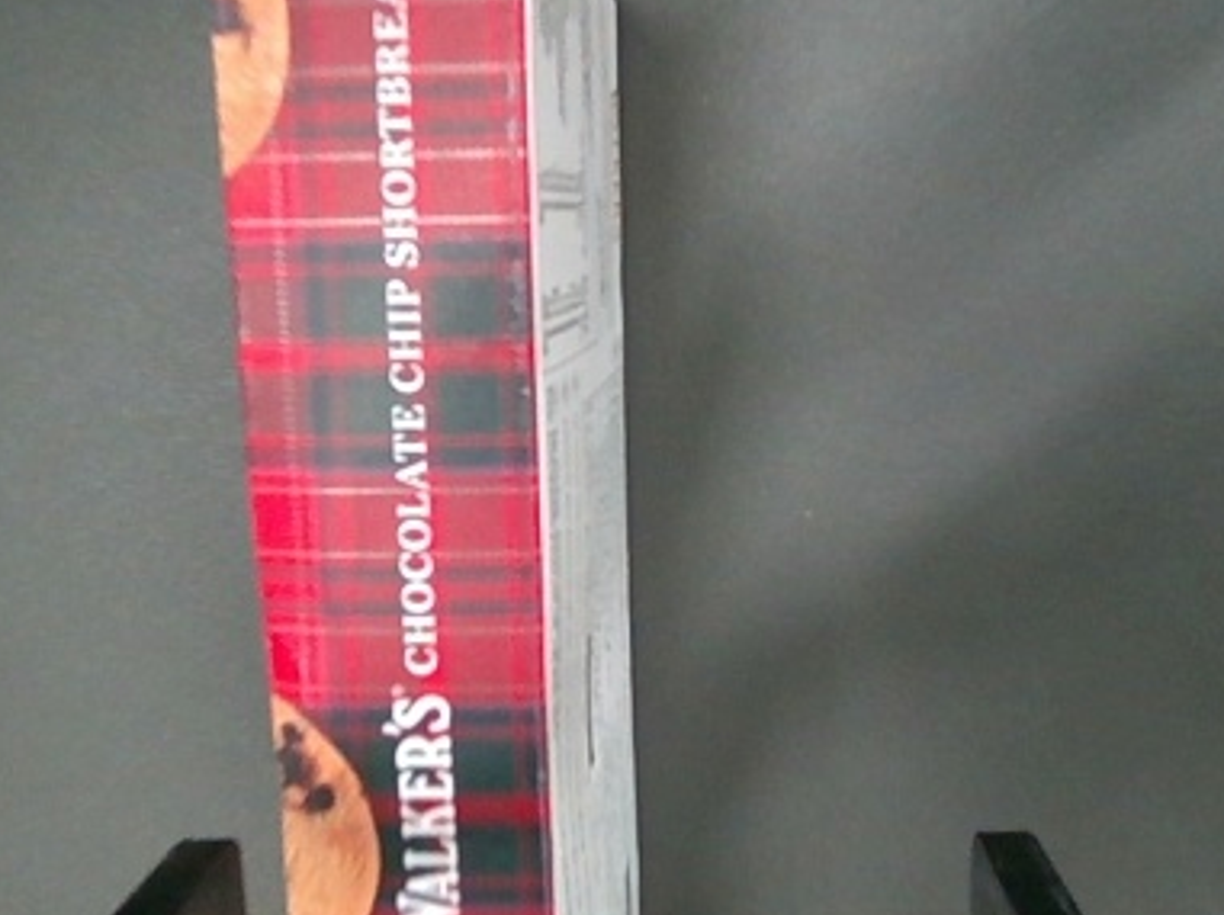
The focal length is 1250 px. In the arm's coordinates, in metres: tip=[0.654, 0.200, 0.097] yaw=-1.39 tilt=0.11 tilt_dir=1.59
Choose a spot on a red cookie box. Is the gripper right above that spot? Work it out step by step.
Red cookie box: pixel (425, 518)
Where the gripper would land: (678, 622)
Offset right in the picture ≈ -0.022 m
Offset up in the picture ≈ 0.043 m
Picture right, in the arm's axes = (cos(yaw), sin(yaw)) = (cos(-1.39), sin(-1.39)) = (0.180, -0.984)
Picture up, in the arm's axes = (-sin(yaw), cos(yaw)) = (0.984, 0.180)
Move = offset right · picture right + offset up · picture up = -0.022 · (0.180, -0.984) + 0.043 · (0.984, 0.180) = (0.038, 0.029) m
Target = tip + move = (0.654, 0.200) + (0.038, 0.029) = (0.692, 0.229) m
Distance to move = √(0.038² + 0.029²) = 0.048 m
Lined up (within 0.02 m)? 0.048 ≥ 0.02, so no
